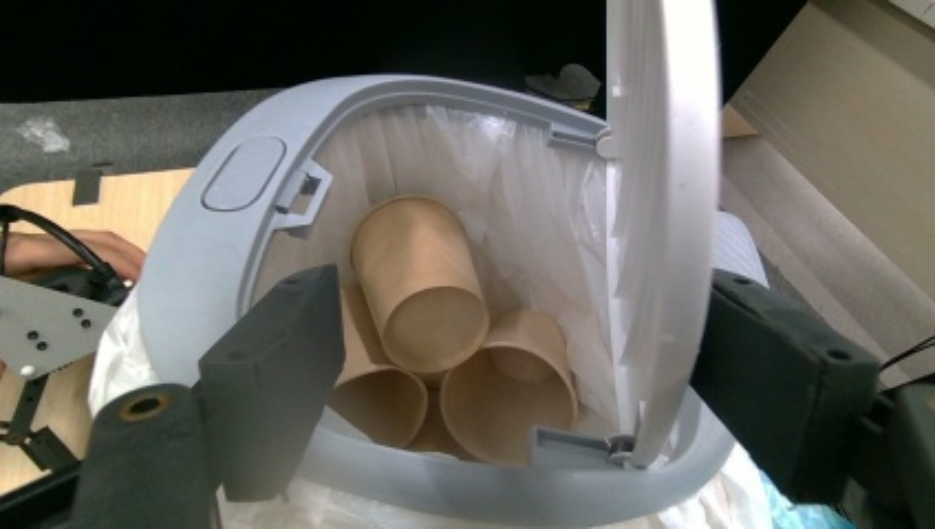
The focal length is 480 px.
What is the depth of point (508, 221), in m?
0.273
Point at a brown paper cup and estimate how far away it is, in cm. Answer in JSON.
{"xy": [411, 254], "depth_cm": 24.1}
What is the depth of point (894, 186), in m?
1.212
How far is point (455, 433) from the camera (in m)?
0.261
